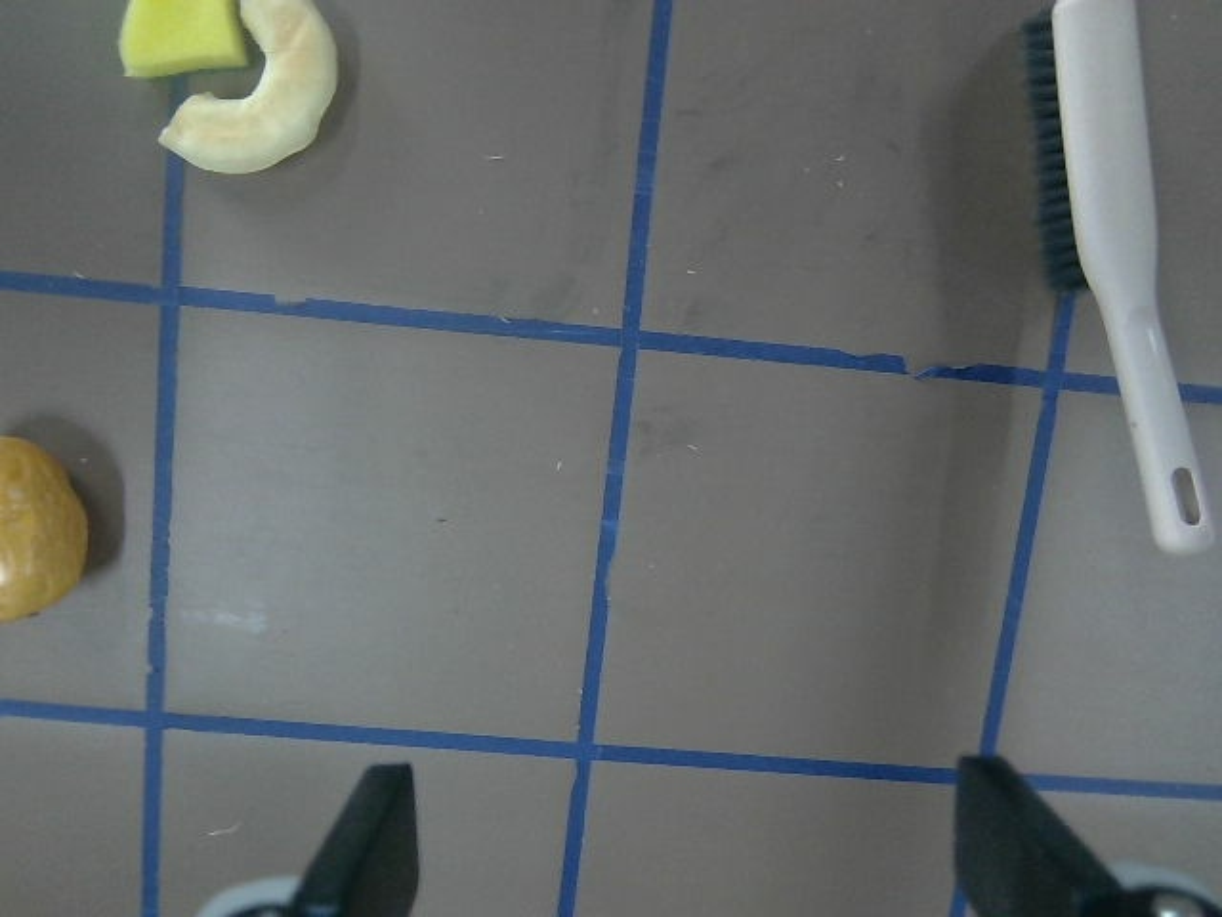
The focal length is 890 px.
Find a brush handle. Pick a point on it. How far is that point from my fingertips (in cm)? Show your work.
Where the fingertips would meet: at (680, 780), depth: about 16.0 cm
Brush handle: at (1173, 482), depth: about 42.5 cm
Forward = object depth - fingertip depth = 42.5 - 16.0 = 26.5 cm
Right of the fingertips: about 25.7 cm
Down from the fingertips: about -4.8 cm
Total distance = sqrt(forward^2 + right^2 + down^2) = sqrt(26.5^2 + 25.7^2 + (-4.8)^2) = 37.2 cm
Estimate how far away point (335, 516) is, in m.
0.489
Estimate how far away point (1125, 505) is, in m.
0.506
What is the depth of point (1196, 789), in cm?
53.7
